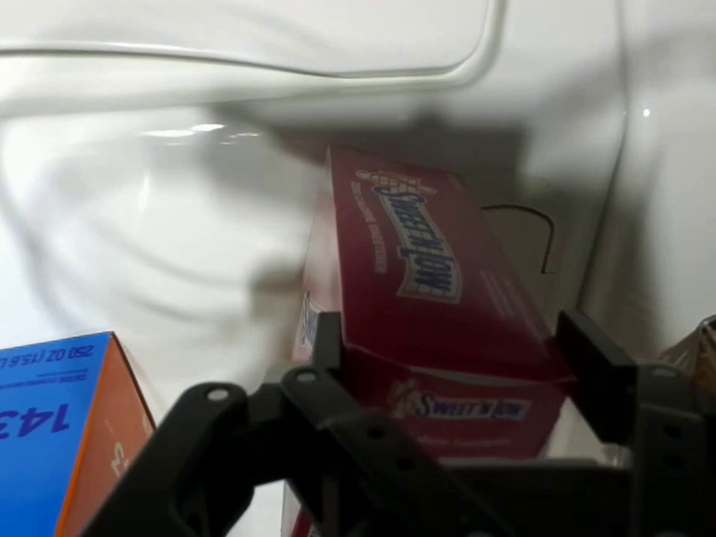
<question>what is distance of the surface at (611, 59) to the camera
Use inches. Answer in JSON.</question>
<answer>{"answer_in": 12.2}</answer>
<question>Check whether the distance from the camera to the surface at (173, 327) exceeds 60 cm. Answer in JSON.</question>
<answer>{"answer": false}</answer>
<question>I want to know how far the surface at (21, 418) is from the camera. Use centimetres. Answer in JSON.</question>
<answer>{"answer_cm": 27.1}</answer>
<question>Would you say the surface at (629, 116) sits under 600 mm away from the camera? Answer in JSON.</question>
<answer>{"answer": true}</answer>
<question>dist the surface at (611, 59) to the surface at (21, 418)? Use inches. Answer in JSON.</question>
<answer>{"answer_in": 14.4}</answer>
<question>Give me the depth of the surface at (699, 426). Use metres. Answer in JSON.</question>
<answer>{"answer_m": 0.097}</answer>
